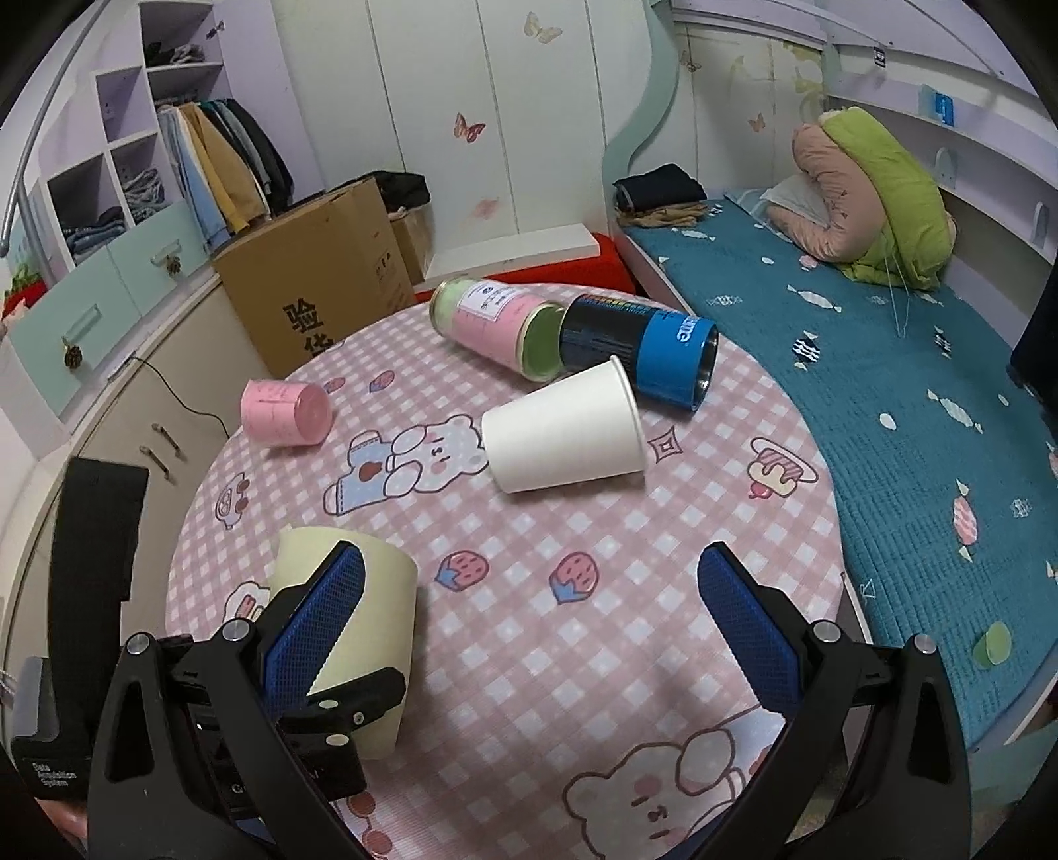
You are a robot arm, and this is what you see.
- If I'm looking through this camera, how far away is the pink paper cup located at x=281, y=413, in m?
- About 0.302 m
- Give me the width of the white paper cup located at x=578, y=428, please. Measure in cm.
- About 5.8 cm
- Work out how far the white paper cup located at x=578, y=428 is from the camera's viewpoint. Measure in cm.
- About 22.1 cm
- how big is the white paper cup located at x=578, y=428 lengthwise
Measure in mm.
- About 87 mm
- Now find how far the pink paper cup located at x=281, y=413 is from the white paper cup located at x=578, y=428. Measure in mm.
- About 250 mm
